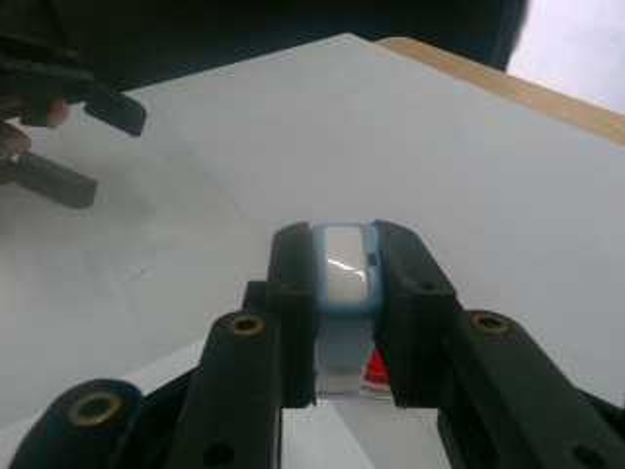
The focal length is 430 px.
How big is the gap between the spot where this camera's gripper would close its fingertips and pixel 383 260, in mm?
25

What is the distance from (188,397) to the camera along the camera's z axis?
5.5cm

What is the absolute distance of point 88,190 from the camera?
0.23 m

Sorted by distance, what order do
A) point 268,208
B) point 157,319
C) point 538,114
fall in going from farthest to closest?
point 538,114 > point 268,208 > point 157,319

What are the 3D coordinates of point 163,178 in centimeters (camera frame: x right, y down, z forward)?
(-12.2, -4.5, 34.3)

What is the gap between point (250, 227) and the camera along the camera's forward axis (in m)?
0.29

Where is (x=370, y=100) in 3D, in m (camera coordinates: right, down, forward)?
(0.058, -0.135, 0.430)

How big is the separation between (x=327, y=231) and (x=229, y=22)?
1.12 meters

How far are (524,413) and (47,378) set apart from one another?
0.23 m

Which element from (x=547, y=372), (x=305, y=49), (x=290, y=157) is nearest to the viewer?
(x=547, y=372)

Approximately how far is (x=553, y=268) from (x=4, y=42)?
0.36m

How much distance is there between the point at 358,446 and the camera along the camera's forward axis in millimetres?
185

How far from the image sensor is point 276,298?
7.4 cm

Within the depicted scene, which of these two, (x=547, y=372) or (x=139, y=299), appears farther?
(x=139, y=299)

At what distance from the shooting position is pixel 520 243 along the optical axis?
0.27 metres

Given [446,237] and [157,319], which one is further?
[446,237]

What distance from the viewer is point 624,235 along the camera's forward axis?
276 mm

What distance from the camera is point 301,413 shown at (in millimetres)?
196

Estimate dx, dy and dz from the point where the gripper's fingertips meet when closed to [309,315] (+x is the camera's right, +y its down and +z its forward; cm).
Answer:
(-0.7, 0.8, -3.8)

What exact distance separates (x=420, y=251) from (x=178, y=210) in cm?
25.4

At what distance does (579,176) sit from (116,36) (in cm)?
104.8

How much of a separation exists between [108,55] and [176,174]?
0.88 m

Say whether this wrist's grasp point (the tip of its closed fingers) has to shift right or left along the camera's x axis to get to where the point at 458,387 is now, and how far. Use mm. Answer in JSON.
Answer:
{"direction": "right", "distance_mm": 18}

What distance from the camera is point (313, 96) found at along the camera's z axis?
0.44 metres

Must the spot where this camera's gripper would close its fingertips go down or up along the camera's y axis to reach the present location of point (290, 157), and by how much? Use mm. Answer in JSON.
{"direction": "up", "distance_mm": 72}

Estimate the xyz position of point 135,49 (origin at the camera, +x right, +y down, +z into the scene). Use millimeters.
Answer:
(-437, -456, 1032)

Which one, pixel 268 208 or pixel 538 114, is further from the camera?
pixel 538 114
